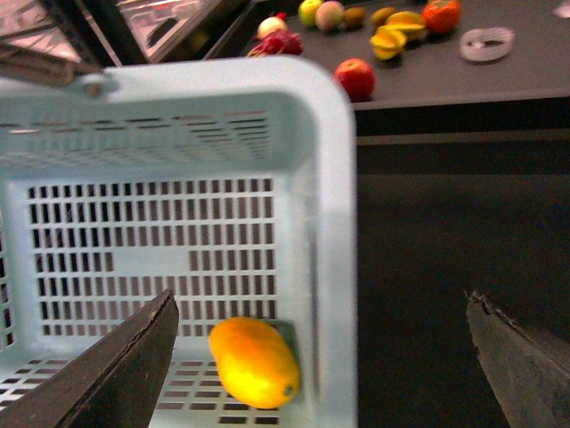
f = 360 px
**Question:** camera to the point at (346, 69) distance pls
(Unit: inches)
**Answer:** It's 29.5 inches away.

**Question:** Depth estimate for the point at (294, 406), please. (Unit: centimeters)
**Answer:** 29.8 centimeters, roughly.

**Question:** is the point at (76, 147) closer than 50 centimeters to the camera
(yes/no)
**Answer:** yes

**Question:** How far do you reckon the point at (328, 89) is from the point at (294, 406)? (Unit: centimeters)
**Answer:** Best guess: 25.4 centimeters.

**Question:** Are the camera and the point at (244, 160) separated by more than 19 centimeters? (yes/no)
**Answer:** yes

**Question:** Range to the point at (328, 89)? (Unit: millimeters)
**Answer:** 172 millimeters from the camera.

